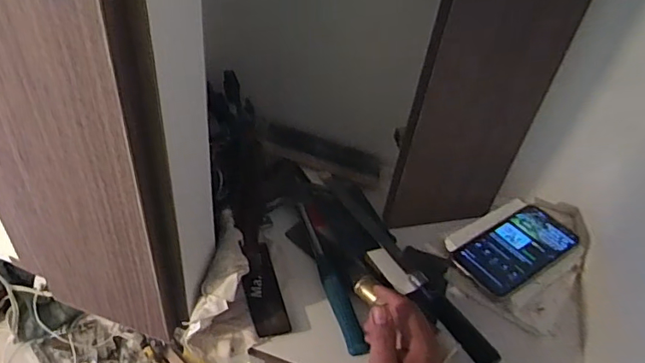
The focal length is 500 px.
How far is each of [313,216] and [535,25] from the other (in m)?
0.335

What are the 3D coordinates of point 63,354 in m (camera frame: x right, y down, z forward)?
(-0.625, 0.417, 1.117)

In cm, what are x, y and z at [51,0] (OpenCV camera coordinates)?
(-16.3, -10.9, 28.6)

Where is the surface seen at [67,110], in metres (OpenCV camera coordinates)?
(-0.187, -0.052, 0.347)

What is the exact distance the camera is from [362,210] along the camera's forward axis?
689mm

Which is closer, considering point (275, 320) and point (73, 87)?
point (73, 87)

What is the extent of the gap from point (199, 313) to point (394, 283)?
0.236m

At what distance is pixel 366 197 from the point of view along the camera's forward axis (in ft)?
2.357

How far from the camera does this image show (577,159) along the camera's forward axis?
29.45 inches

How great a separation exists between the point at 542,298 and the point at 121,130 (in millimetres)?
533

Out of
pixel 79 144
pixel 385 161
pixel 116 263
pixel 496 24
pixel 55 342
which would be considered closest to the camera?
pixel 79 144

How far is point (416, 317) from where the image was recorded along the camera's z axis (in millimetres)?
499

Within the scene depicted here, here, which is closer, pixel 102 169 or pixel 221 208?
pixel 102 169

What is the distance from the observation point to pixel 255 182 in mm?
679

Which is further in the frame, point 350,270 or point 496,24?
point 350,270

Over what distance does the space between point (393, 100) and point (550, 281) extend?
0.300m

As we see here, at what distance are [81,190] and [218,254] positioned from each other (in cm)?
19.2

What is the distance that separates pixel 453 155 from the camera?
0.645m

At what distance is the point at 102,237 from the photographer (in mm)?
452

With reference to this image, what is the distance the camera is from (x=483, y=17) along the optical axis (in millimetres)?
526

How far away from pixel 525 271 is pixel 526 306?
4.2 centimetres

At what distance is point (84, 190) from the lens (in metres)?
0.408

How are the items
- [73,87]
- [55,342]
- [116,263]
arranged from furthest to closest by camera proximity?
[55,342], [116,263], [73,87]
